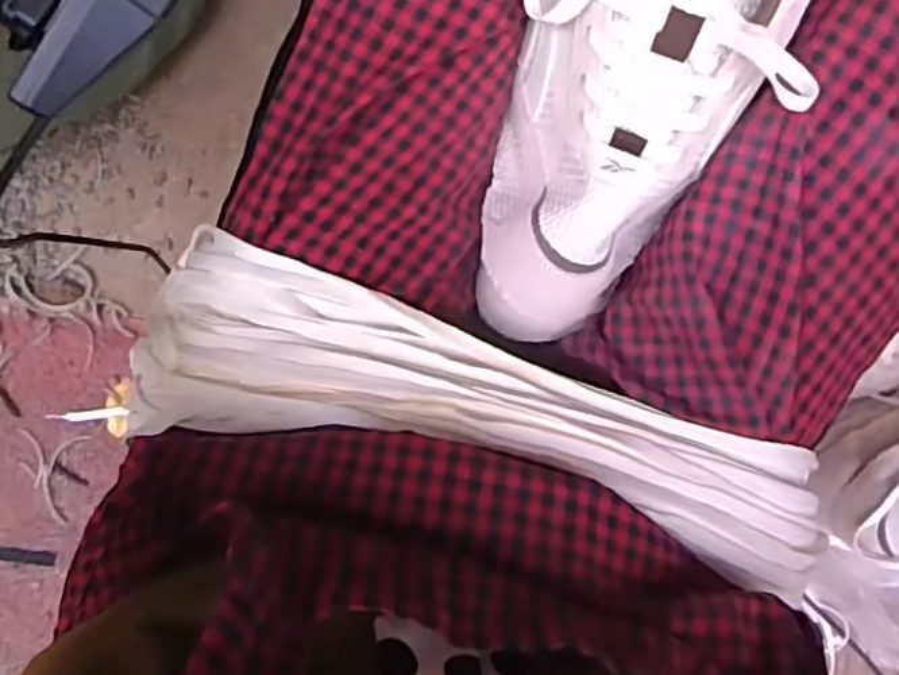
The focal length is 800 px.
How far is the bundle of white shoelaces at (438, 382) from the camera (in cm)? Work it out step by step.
Edges: (131, 347), (819, 523)
Physical size ≈ 33.2 cm
Apparent size = √((819 − 131)² + (523 − 347)²) = 710 px
Depth = focal length × physical size / apparent size = 800 × 33.2 / 710 = 37.4 cm
